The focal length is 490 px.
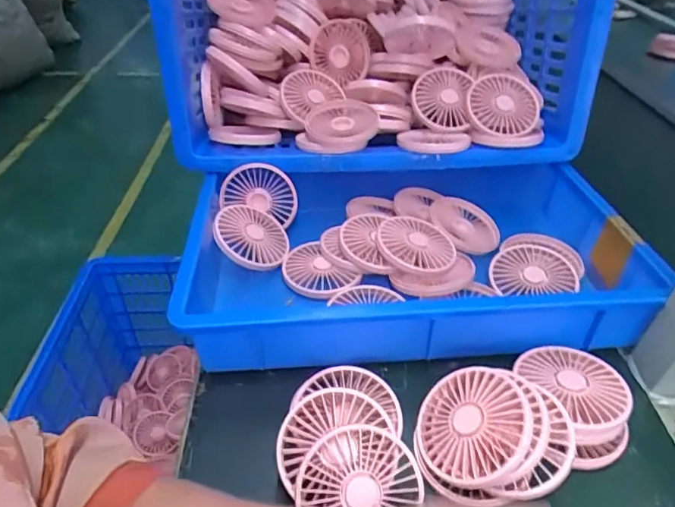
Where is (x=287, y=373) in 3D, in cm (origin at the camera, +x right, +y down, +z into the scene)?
(-4.6, 10.8, 44.1)

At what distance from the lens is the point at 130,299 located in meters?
1.048

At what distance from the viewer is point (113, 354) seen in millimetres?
1111

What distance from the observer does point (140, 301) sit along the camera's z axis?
3.459 ft

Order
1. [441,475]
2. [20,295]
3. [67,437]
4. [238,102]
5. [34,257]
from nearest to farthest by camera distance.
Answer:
[67,437], [441,475], [238,102], [20,295], [34,257]

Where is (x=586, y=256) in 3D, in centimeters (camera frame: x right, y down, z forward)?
(27.3, 0.3, 53.1)

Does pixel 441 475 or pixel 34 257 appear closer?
pixel 441 475

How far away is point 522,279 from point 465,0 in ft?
1.368

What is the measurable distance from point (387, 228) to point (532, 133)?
0.705 ft

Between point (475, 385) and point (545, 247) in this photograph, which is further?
point (545, 247)

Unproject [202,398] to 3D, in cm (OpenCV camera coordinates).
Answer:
(-11.9, 12.8, 42.9)

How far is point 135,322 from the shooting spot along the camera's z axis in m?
1.094

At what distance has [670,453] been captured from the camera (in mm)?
381

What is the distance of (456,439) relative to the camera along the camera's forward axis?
1.167 ft

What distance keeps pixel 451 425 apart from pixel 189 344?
0.893m

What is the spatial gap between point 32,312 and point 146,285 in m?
0.577

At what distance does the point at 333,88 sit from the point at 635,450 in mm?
499

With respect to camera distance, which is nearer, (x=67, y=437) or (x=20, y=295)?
(x=67, y=437)

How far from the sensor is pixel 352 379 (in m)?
0.414

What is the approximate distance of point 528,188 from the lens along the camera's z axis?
1.979ft

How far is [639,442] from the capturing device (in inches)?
15.10

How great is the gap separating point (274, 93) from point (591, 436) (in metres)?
0.494

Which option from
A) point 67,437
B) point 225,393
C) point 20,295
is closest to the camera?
point 67,437
